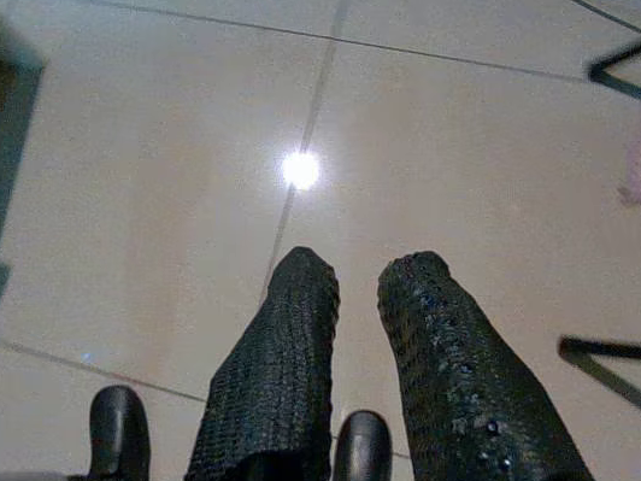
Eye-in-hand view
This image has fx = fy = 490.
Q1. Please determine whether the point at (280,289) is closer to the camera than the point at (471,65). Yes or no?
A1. Yes

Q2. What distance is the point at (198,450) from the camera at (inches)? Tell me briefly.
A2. It's about 2.4 inches away.

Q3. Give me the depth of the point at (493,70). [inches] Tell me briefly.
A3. Somewhere near 29.4 inches.

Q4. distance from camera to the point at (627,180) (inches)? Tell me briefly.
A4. Somewhere near 27.4 inches.

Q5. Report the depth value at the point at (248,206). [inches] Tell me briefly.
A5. I'd say 27.9 inches.

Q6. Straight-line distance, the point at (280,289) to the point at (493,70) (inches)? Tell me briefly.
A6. Looks like 30.4 inches.

